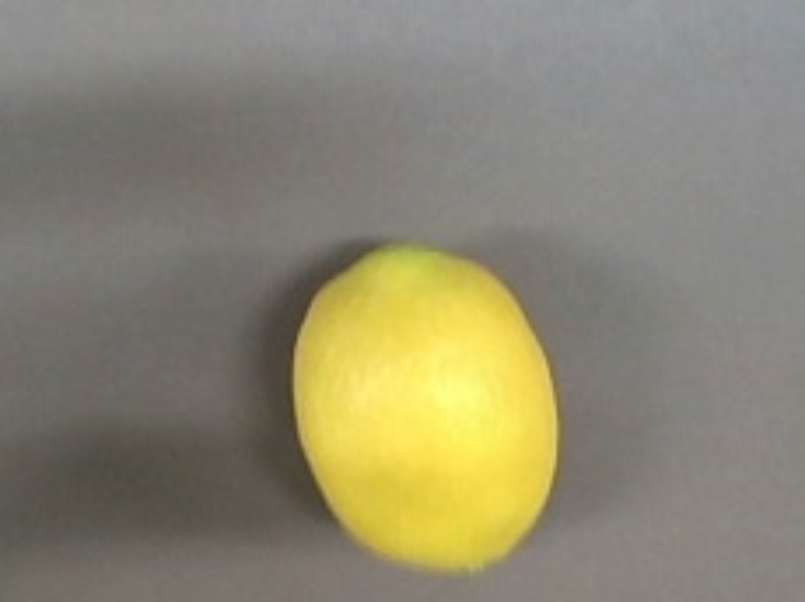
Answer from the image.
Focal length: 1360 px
Input: Find the true width of the lemon @ (421, 376). Measure in centimetres.
Output: Roughly 6.1 cm.
